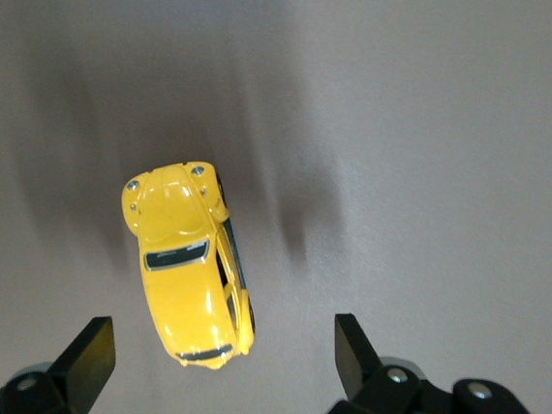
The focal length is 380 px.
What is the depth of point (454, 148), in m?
0.182
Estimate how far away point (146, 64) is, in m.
0.178
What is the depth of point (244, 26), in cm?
17.5
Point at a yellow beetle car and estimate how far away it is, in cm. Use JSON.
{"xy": [175, 213], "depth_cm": 15.6}
